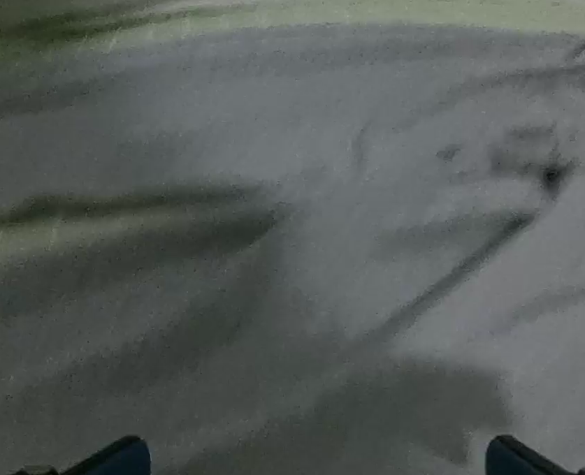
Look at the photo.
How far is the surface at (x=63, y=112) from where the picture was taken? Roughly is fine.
40cm.
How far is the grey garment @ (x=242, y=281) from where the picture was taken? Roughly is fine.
22cm.
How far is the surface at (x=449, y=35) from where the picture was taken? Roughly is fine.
42cm.
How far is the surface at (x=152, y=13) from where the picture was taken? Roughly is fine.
50cm.
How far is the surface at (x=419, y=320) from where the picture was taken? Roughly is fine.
20cm.
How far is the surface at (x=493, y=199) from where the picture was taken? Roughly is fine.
25cm.
